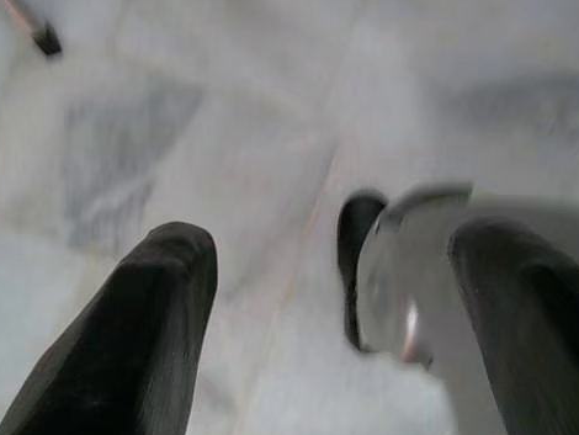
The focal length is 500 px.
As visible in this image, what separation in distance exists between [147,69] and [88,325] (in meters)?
0.612

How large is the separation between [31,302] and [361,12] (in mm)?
548

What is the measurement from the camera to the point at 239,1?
61.5 cm

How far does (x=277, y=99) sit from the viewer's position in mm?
615

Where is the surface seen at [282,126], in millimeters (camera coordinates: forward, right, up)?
(616, -8, 112)

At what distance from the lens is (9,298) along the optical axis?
2.103ft

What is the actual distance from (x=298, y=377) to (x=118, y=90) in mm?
423

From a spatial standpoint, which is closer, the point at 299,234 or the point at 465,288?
the point at 465,288

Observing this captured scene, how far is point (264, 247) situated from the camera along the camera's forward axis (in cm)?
62.2

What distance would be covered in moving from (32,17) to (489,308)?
660mm

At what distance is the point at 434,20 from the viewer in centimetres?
60.2

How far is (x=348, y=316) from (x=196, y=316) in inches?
21.75

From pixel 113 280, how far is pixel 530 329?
0.060m

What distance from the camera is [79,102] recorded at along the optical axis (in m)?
0.630

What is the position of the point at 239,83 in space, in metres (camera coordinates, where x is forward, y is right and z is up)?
(0.617, -0.061, 0.165)

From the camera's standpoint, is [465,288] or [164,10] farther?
[164,10]

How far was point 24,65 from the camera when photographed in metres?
0.633

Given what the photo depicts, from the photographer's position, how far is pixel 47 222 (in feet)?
2.085

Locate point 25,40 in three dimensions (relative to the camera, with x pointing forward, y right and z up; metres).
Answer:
(0.632, -0.331, 0.222)

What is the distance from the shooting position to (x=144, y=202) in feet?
2.060
